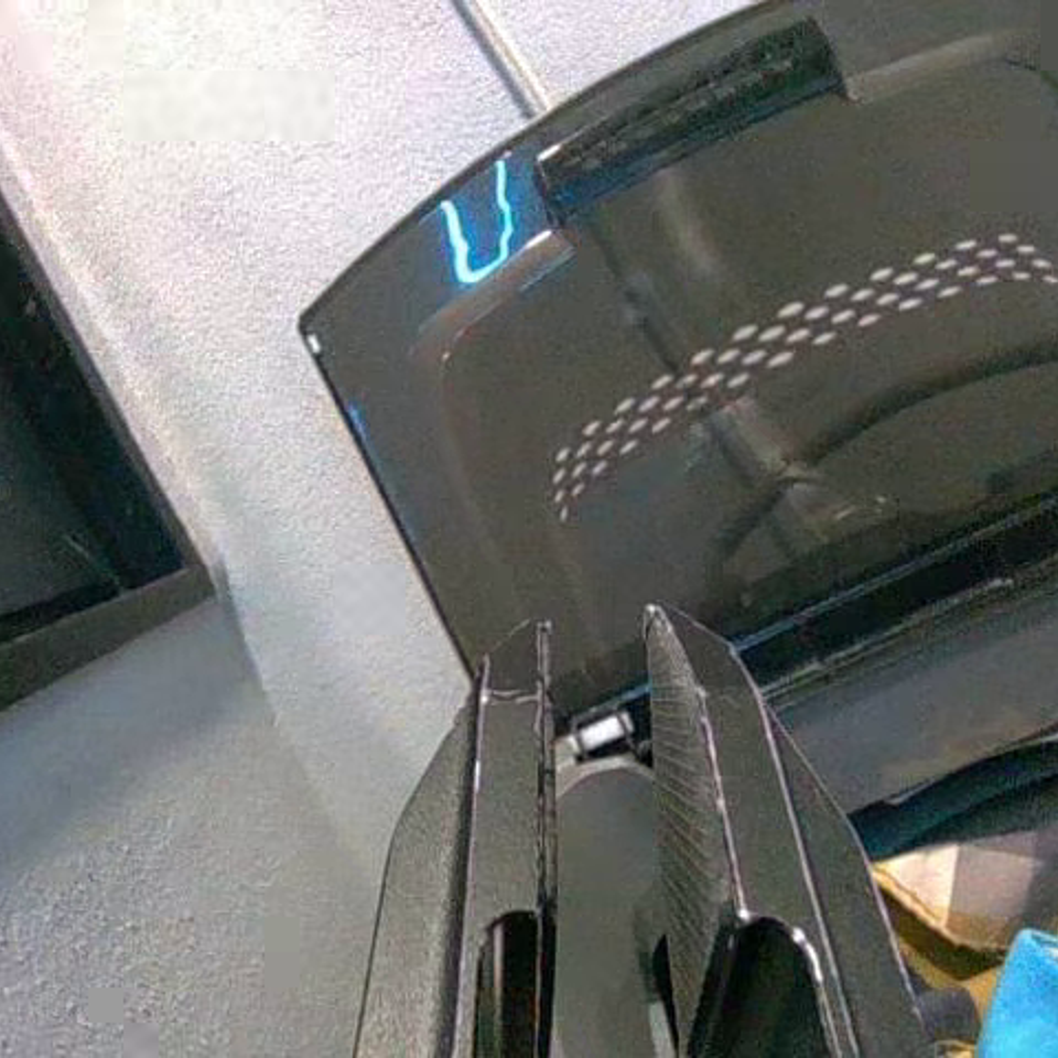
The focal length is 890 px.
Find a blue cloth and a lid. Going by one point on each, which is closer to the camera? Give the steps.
Blue cloth: at (1041, 1015), depth ≈ 31.0 cm
Lid: at (801, 309), depth ≈ 45.1 cm
Depths: 31.0 < 45.1
Answer: blue cloth
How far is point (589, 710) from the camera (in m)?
0.47
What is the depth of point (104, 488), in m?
0.57
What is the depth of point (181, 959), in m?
0.41
